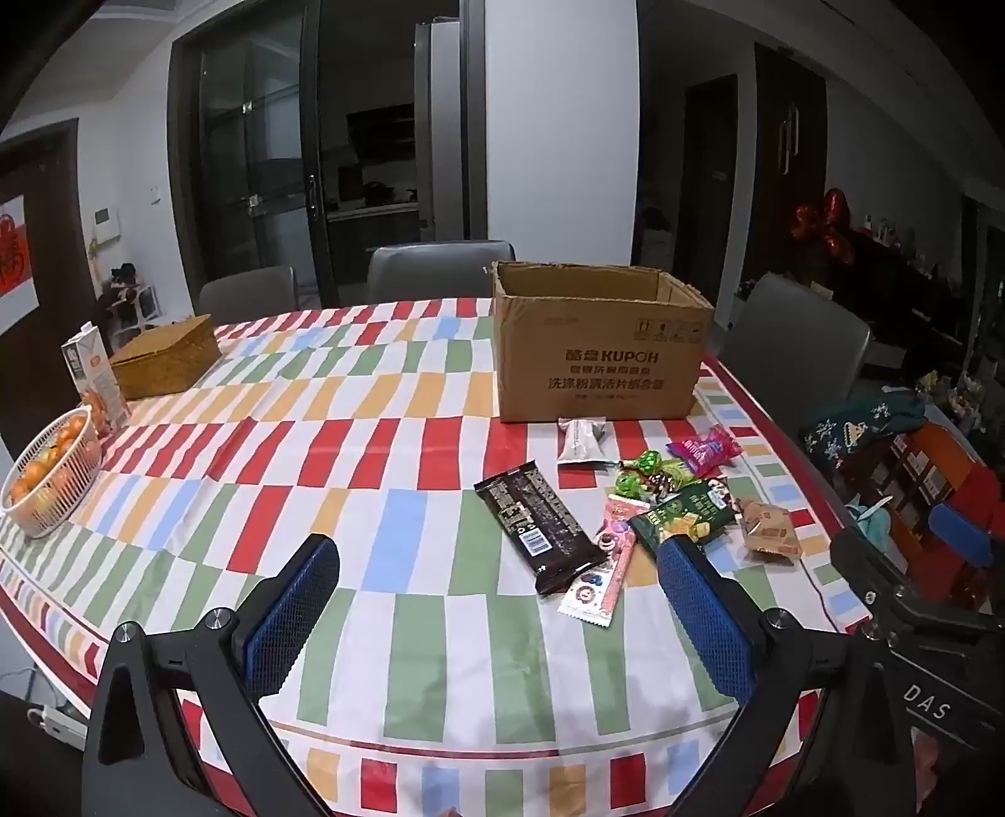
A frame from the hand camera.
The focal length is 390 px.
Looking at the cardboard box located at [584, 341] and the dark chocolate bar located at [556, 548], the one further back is the cardboard box.
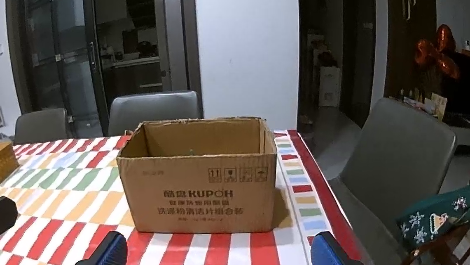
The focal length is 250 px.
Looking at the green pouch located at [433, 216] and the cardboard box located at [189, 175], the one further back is the green pouch.
